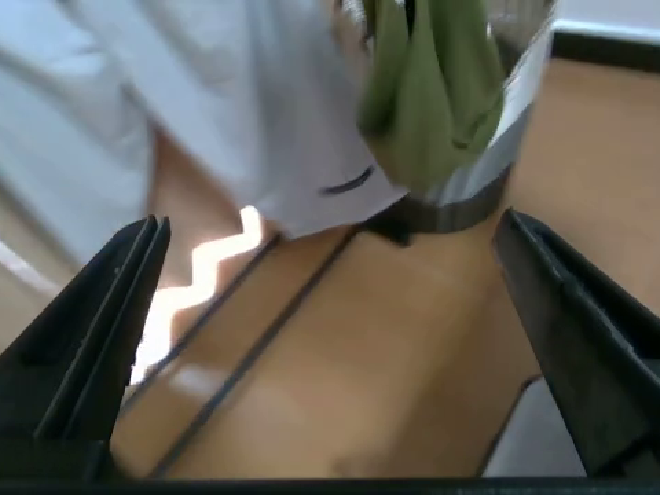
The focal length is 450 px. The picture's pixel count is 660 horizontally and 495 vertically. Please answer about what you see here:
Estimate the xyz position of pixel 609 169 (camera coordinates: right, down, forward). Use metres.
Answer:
(0.639, -0.178, 1.068)

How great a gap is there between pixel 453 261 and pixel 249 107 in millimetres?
605

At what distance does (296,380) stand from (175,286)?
1.137ft

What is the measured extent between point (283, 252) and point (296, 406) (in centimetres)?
38.2

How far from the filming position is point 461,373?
34.79 inches

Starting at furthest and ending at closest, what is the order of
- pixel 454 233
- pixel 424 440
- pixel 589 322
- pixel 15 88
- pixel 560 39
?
pixel 560 39 → pixel 454 233 → pixel 424 440 → pixel 15 88 → pixel 589 322

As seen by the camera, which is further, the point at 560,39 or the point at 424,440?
the point at 560,39

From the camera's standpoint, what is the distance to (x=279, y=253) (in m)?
1.118

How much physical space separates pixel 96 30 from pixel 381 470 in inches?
32.37

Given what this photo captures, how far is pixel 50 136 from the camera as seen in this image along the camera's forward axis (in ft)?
2.040

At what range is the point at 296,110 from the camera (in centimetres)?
64.8

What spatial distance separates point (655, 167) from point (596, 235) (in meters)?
0.247

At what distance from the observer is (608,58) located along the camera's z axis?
1264mm

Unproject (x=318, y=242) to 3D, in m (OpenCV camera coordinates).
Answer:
(-0.032, -0.012, 1.121)

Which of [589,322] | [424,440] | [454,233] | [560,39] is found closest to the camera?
[589,322]

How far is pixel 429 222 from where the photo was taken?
1014 millimetres

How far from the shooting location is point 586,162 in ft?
3.579

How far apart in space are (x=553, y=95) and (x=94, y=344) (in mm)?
1384

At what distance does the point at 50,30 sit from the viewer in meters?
0.529

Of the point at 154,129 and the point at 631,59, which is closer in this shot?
the point at 154,129

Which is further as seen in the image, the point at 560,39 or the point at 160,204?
the point at 560,39

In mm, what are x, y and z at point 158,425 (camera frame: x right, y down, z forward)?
(-361, 375, 911)

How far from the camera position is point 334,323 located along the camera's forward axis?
994mm
